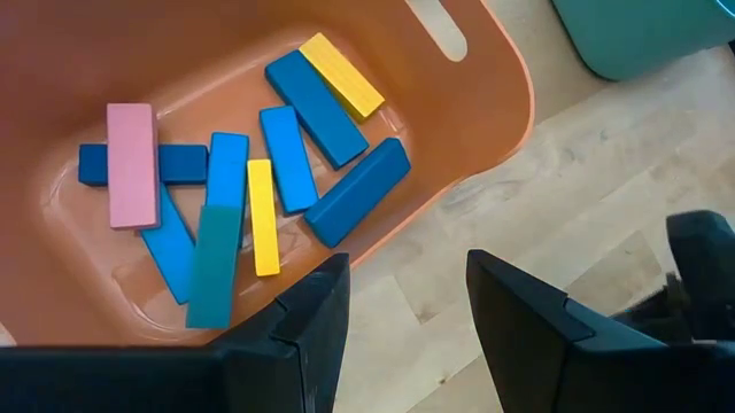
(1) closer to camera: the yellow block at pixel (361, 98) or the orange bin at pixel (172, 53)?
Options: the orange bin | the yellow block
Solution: the orange bin
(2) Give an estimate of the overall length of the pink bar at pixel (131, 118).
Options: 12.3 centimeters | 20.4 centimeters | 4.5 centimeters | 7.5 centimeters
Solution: 7.5 centimeters
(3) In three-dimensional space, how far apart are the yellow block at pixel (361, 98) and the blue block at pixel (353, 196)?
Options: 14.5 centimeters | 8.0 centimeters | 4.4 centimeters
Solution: 8.0 centimeters
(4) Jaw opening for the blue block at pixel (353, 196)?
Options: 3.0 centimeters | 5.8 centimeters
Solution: 3.0 centimeters
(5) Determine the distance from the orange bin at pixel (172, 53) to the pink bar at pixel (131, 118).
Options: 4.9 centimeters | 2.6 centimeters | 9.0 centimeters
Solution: 4.9 centimeters
